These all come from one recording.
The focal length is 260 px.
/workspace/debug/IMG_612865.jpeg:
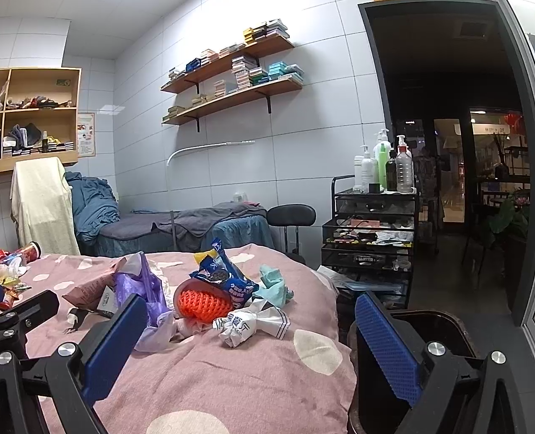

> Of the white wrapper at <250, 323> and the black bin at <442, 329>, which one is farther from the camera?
The black bin.
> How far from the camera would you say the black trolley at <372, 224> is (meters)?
0.854 m.
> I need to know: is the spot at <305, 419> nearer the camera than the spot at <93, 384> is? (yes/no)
No.
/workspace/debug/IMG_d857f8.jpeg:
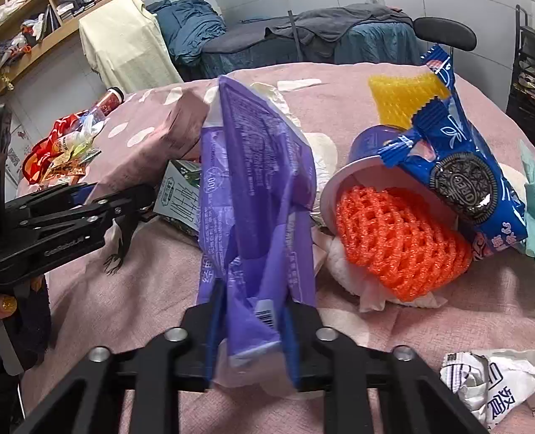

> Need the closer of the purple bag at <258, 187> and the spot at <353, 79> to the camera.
The purple bag at <258, 187>.
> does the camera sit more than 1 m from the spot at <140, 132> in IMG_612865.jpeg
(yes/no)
Yes.
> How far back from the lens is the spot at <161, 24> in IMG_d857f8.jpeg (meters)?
1.696 m.
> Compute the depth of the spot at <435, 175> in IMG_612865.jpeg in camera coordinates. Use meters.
2.763 m.
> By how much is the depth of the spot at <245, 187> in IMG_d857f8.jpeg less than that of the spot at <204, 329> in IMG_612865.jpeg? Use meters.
0.218 m.
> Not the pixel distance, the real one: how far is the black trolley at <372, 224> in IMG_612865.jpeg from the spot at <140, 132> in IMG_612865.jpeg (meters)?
2.562 m.
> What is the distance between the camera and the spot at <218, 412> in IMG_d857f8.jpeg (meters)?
0.099 m.
